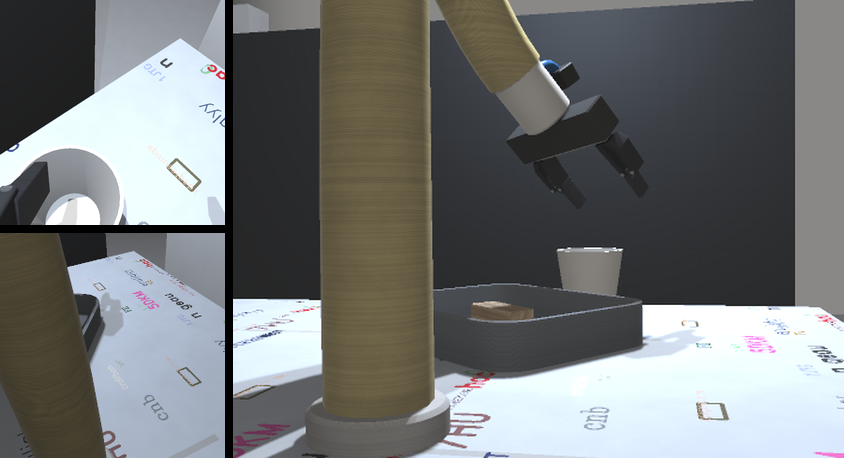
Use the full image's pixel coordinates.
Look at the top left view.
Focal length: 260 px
move to the cup in tool frame: Left 6 cm, then down 7 cm, then forward 12 cm.
